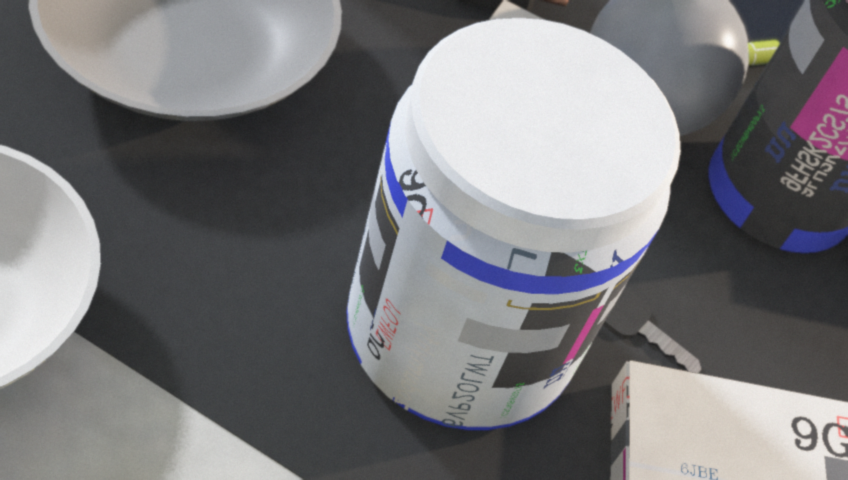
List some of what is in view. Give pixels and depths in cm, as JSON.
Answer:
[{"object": "key", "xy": [637, 322], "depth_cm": 44.8}]

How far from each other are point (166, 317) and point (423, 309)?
0.11 m

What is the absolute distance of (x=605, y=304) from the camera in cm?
36.0

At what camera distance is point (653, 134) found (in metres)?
0.34

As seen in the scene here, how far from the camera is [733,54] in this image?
46.7cm

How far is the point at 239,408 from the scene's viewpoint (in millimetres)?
400

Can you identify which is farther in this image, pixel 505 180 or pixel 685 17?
pixel 685 17

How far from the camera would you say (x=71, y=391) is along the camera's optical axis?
39.4 centimetres

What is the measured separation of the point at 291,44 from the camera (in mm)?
490

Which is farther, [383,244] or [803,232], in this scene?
[803,232]

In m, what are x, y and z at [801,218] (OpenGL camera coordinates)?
(0.148, 0.008, -0.462)

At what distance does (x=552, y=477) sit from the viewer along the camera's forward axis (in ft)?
1.33

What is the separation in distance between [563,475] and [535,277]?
0.11m

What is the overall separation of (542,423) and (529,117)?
0.13 m

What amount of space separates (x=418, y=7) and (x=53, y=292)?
21.7 cm

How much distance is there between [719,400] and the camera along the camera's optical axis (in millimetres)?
416

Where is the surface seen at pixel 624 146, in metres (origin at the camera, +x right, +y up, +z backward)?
(0.057, 0.027, -0.335)

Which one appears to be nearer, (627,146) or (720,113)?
(627,146)
